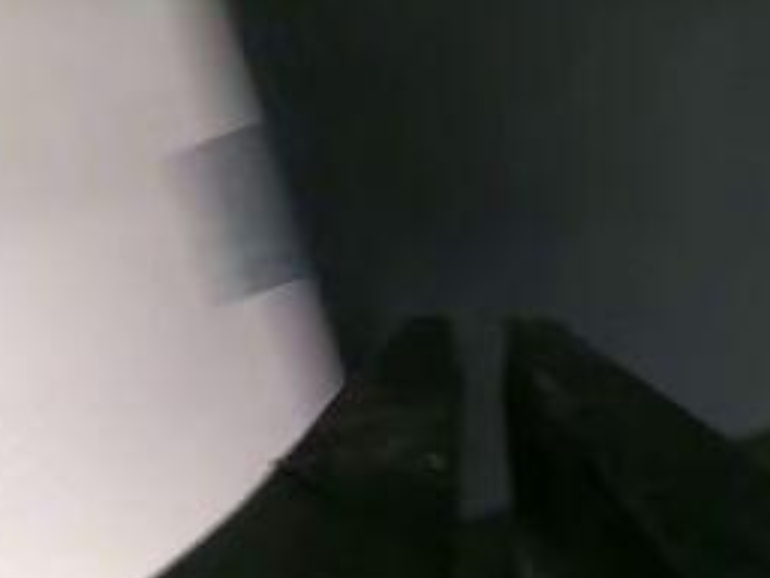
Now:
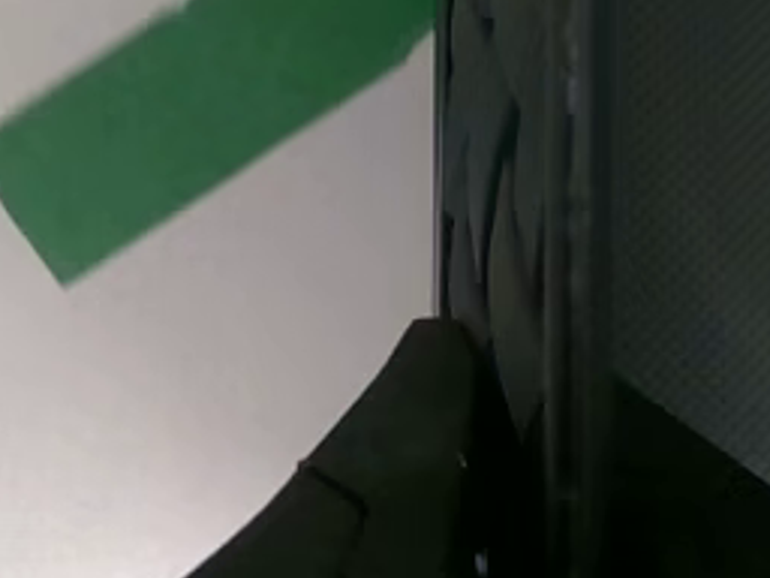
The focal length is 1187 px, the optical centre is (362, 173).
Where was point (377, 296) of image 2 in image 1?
out of view
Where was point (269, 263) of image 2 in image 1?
out of view
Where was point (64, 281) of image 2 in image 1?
out of view
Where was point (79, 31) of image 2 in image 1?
out of view
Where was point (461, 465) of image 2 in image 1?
on the gripper
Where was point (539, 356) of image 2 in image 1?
on the gripper
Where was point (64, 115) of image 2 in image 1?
out of view
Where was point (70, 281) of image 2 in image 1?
out of view
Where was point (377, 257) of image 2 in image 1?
out of view
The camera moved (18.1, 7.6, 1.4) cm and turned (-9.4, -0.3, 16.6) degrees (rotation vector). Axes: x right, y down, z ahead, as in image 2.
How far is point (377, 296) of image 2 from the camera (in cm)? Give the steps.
In image 1: out of view, so can't triangulate
Depth by eye ≈ 18.8 cm
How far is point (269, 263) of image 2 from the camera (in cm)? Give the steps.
In image 1: out of view, so can't triangulate
Depth by eye ≈ 18.7 cm
